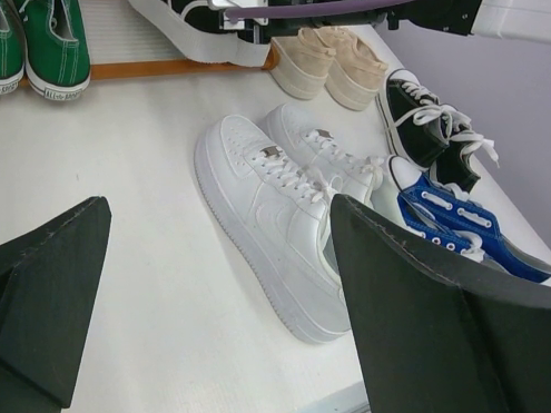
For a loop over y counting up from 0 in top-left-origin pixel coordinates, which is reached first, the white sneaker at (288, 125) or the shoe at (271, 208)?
The white sneaker.
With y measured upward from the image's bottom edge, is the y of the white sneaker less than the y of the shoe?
No.
